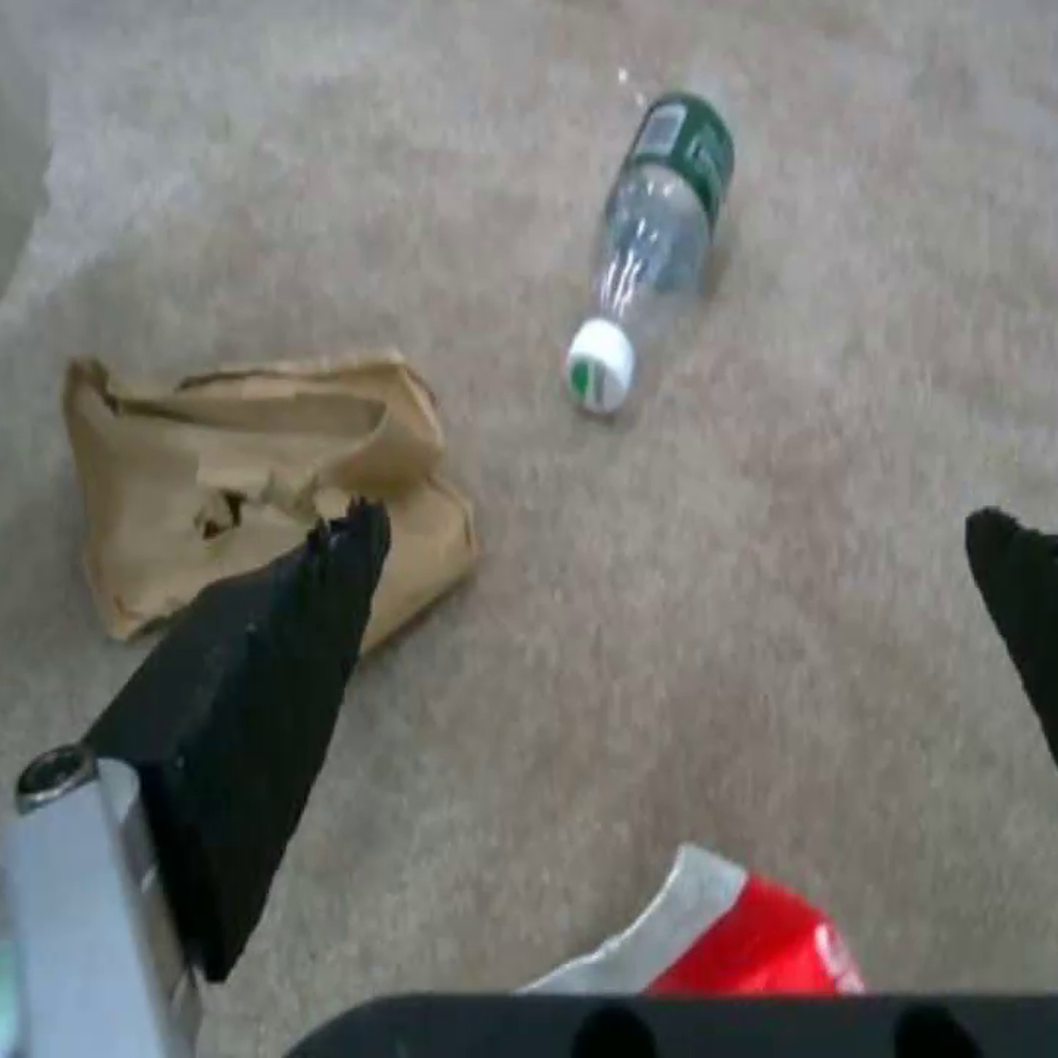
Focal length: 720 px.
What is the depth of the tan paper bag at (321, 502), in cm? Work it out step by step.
Real size ≈ 15.2 cm
Edge pixels: (86, 507), (466, 500)
Size in pixels = √((466 − 86)² + (507 − 500)²) = 380 px
Depth = focal length × real size ÷ size in pixels = 720 × 15.2 ÷ 380 = 28.8 cm
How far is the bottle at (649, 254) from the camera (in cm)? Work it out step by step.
Real size ≈ 5.9 cm
Edge pixels: (597, 240), (703, 270)
Size in pixels = √((703 − 597)² + (270 − 240)²) = 110 px
Depth = focal length × real size ÷ size in pixels = 720 × 5.9 ÷ 110 = 38.6 cm
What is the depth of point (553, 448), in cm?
35.2
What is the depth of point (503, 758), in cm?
27.2
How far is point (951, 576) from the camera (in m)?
0.318
